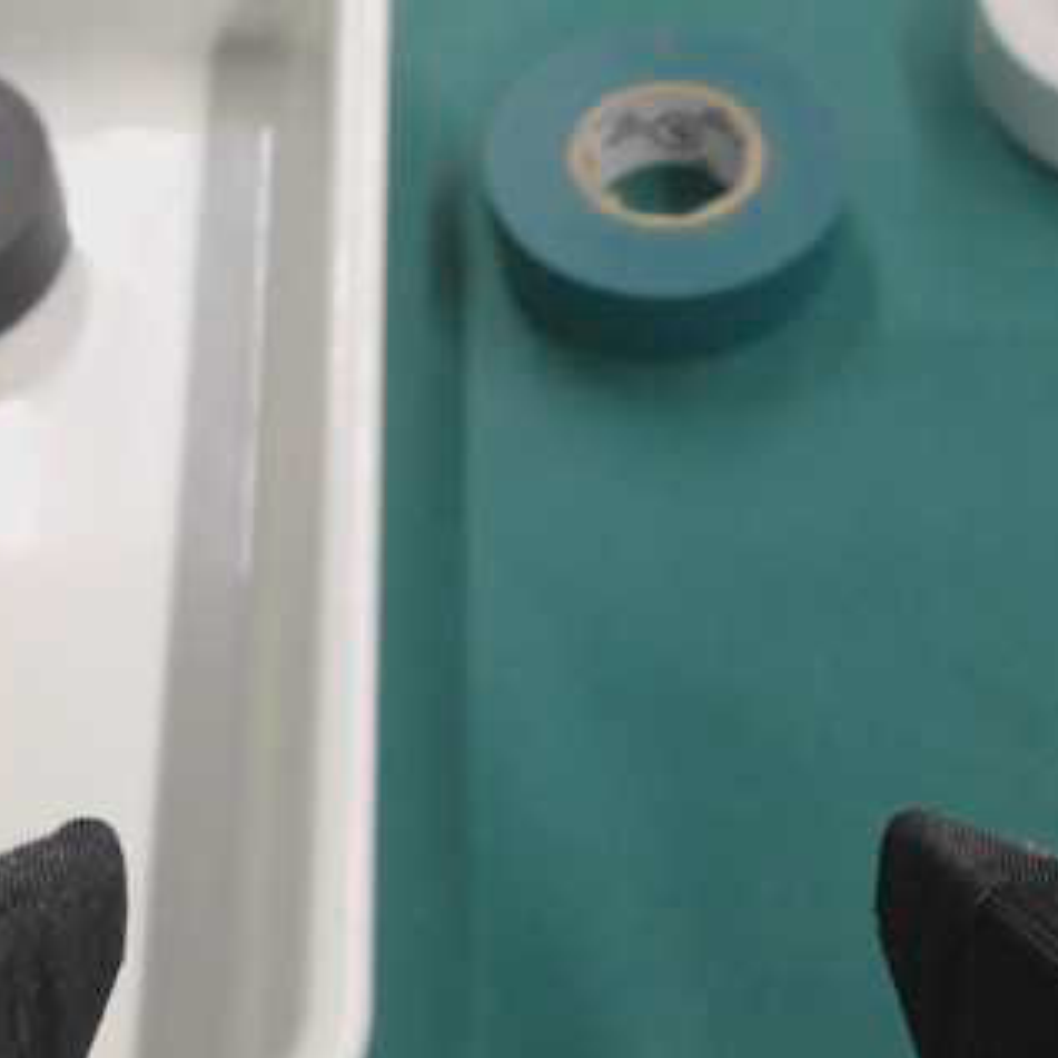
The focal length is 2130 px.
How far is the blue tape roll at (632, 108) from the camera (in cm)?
40.7
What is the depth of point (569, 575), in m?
0.385
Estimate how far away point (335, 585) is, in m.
0.332
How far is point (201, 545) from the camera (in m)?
0.391
